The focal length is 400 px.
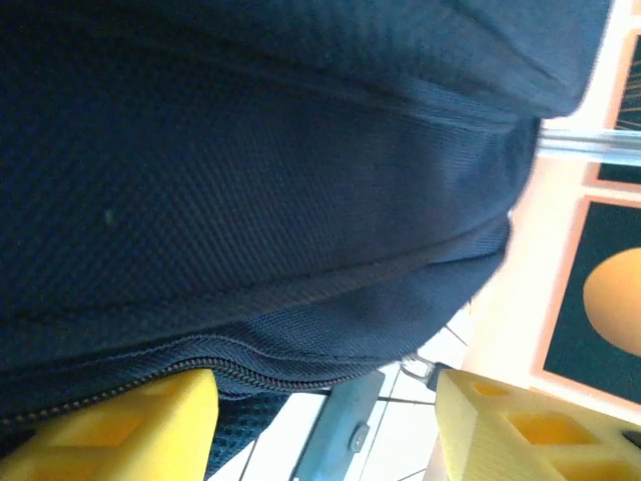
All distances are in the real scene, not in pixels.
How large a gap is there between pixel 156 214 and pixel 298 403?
0.214 meters

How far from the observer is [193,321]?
0.069 m

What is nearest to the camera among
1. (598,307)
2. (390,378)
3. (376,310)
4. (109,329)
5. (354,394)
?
(109,329)

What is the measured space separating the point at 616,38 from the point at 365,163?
621mm

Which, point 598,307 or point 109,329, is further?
point 598,307

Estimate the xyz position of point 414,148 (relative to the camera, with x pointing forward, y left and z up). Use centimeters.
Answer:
(10.5, -2.5, 2.5)

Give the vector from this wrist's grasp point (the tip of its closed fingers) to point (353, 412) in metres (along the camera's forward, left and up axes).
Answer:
(0.197, -0.024, -0.091)

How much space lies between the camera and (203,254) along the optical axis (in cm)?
6.9

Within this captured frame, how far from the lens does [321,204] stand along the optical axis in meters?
0.086

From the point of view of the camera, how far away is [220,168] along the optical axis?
0.223 feet

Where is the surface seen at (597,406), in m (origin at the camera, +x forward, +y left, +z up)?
(0.585, -0.416, -0.244)

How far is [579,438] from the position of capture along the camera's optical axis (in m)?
0.064

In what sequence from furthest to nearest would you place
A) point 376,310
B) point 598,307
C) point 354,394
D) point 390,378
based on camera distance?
1. point 598,307
2. point 390,378
3. point 354,394
4. point 376,310

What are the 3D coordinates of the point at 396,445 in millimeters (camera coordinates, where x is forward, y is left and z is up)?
(444, -87, -229)

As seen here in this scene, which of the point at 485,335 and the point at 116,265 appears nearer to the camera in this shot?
the point at 116,265

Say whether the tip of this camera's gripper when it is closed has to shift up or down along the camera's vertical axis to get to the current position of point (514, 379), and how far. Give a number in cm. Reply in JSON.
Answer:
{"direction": "down", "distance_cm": 18.6}

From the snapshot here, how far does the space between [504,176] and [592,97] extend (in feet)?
2.106

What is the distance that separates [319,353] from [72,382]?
0.193 ft

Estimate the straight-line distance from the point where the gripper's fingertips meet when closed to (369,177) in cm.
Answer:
5.1

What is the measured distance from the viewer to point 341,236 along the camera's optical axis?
9.2cm

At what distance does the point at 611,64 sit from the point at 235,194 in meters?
0.692

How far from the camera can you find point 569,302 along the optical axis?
0.646m

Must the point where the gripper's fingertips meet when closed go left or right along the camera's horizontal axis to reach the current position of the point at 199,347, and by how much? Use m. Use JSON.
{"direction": "left", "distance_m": 0.027}

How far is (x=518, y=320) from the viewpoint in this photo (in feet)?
2.177

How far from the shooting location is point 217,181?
68 millimetres

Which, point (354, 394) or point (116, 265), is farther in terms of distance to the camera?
point (354, 394)
